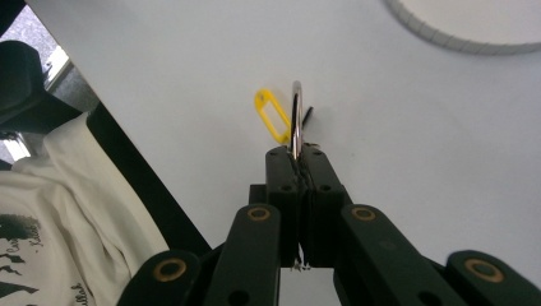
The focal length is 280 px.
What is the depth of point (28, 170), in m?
0.382
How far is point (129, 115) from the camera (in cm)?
27.2
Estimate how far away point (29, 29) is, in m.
1.316
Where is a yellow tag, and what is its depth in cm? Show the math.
Location: (263, 98)
Endpoints: (263, 122), (282, 111)
Apparent size = sqrt((282 - 263)^2 + (122 - 111)^2) = 22 px
True size: about 1.8 cm
Distance = focal length * true size / apparent size = 280 * 1.8 / 22 = 22.9 cm
